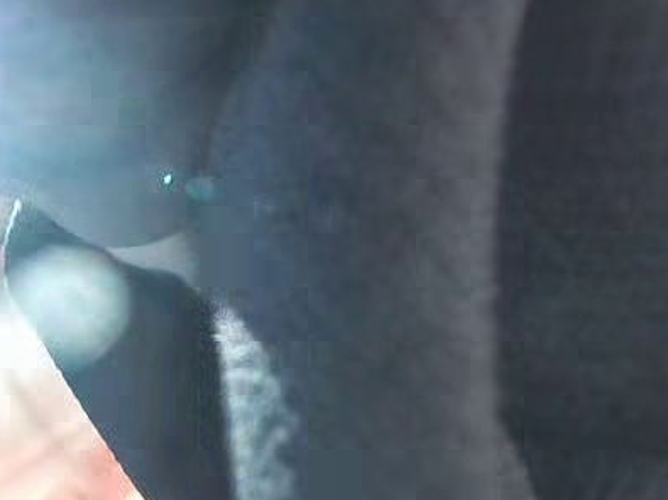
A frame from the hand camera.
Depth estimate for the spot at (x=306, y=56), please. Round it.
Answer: ~0.05 meters
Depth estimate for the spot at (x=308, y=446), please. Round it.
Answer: ~0.05 meters
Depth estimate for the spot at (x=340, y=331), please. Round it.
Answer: ~0.05 meters
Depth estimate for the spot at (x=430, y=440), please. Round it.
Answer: ~0.05 meters
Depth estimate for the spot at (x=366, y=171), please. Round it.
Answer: ~0.05 meters
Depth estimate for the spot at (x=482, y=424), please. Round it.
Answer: ~0.05 meters
